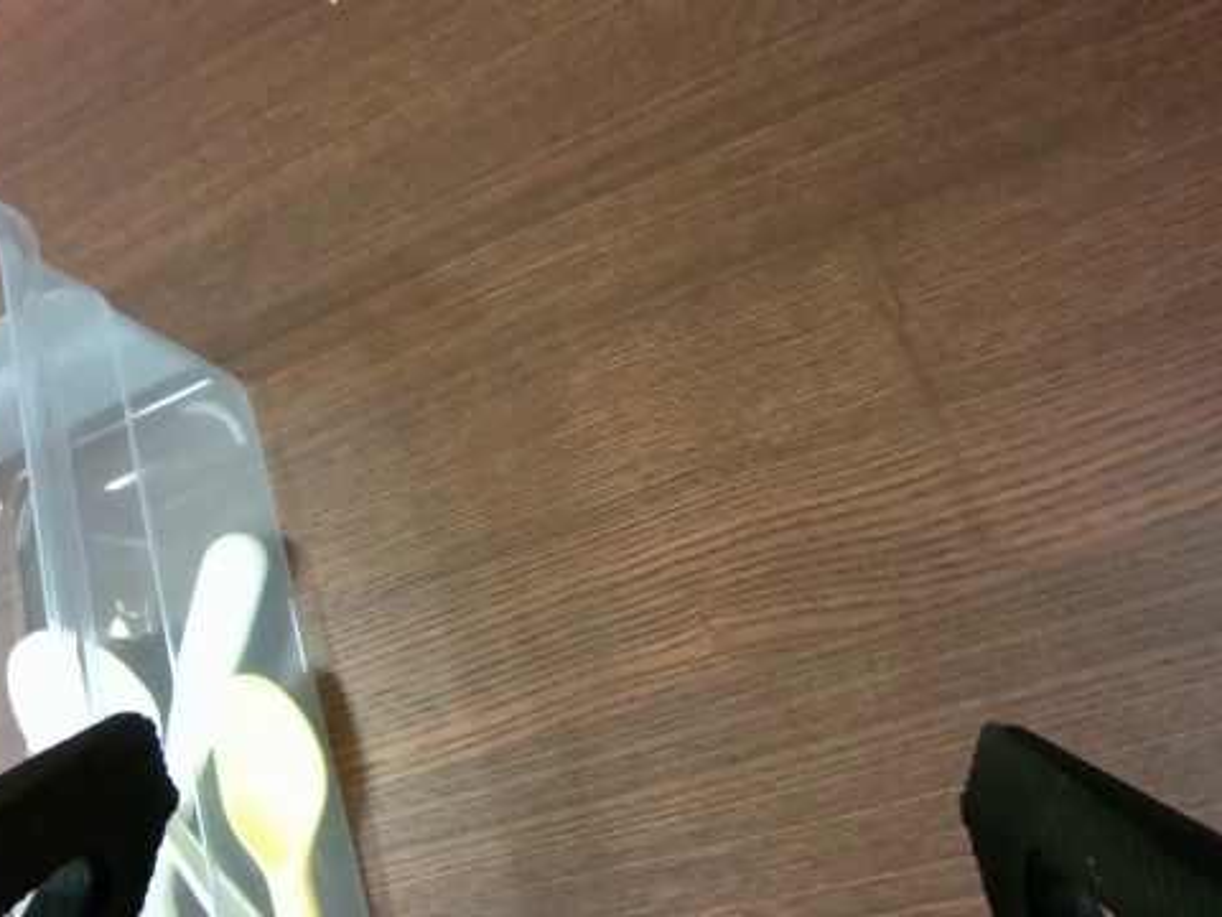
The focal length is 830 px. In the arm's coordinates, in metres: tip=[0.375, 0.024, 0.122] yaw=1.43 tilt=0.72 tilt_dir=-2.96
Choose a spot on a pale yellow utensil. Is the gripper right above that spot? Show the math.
Pale yellow utensil: at (271, 752)
Going straight down, the gripper lands at: (700, 705)
Offset right in the picture ~ -0.120 m
Offset up in the picture ~ -0.015 m
Picture right, in the arm's axes = (cos(yaw), sin(yaw)) = (cos(1.43), sin(1.43)) = (0.140, 0.990)
Picture up, in the arm's axes = (-sin(yaw), cos(yaw)) = (-0.990, 0.140)
Move = offset right * picture right + offset up * picture up = -0.120 * (0.140, 0.990) + (-0.015) * (-0.990, 0.140) = (-0.002, -0.121) m
Goal = tip + move = (0.375, 0.024) + (-0.002, -0.121) = (0.373, -0.097) m
Length of the move = sqrt((-0.002)**2 + (-0.121)**2) = 0.121 m
Lined up (within 0.02 m)? 0.121 >= 0.02, so no
